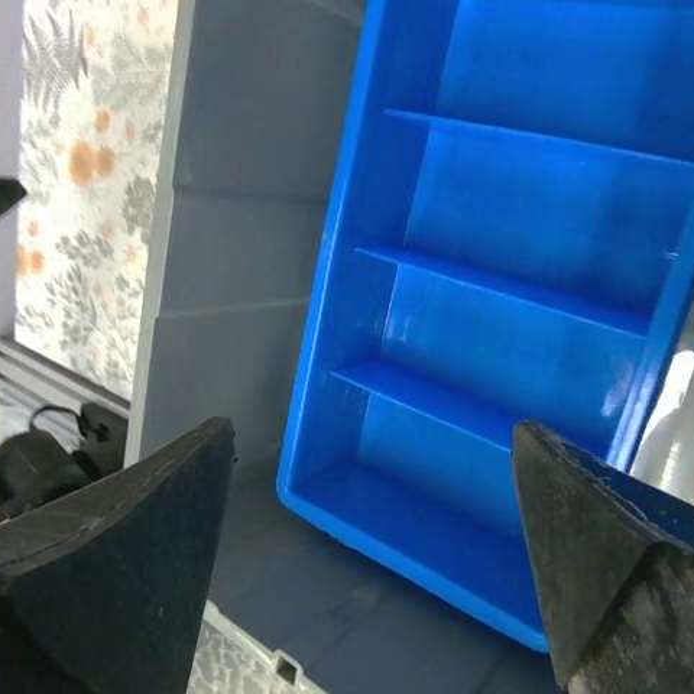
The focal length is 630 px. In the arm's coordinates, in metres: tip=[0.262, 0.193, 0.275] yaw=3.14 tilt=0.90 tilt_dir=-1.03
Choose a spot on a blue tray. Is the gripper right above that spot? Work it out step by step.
Blue tray: at (554, 114)
Going straight down, the gripper lands at: (618, 333)
Error right in the image ≈ -0.041 m
Error up in the image ≈ 0.128 m
Image right, in the arm's axes = (cos(yaw), sin(yaw)) = (cos(3.14), sin(3.14)) = (-1.000, 0.002)
Image up, in the arm's axes = (-sin(yaw), cos(yaw)) = (-0.002, -1.000)
Move = error right × image right + error up × image up = -0.041 × (-1.000, 0.002) + 0.128 × (-0.002, -1.000) = (0.041, -0.128) m
Goal = tip + move = (0.262, 0.193) + (0.041, -0.128) = (0.303, 0.065) m
Length of the move = √(0.041² + (-0.128)²) = 0.134 m
Lined up (within 0.02 m)? 0.134 ≥ 0.02, so no
